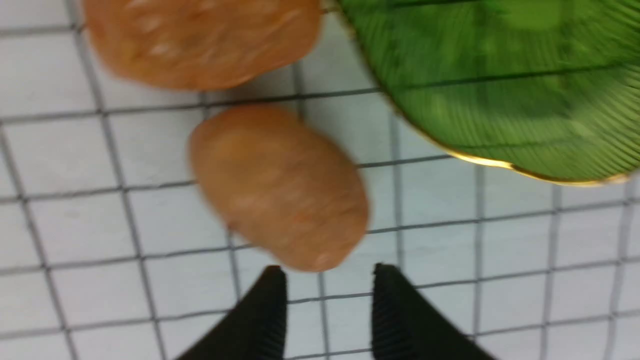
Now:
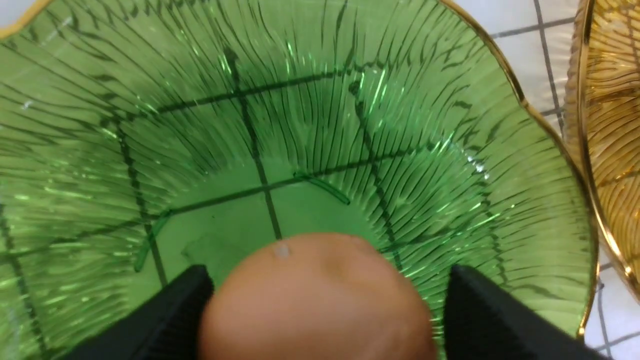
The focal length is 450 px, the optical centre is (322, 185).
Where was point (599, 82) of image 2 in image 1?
out of view
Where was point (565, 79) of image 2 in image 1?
out of view
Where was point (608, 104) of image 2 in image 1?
out of view
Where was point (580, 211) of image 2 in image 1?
out of view
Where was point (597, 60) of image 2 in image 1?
out of view
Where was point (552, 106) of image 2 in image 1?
out of view
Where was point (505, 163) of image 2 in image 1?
out of view
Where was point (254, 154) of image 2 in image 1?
out of view
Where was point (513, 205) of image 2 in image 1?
out of view
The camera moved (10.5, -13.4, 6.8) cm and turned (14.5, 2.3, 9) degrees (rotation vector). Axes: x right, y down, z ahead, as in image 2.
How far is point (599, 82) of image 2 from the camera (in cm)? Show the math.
Same point in image 1: out of view, so can't triangulate
Depth ≈ 20.7 cm
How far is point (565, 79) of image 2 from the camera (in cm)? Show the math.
Same point in image 1: out of view, so can't triangulate
Depth ≈ 20.7 cm
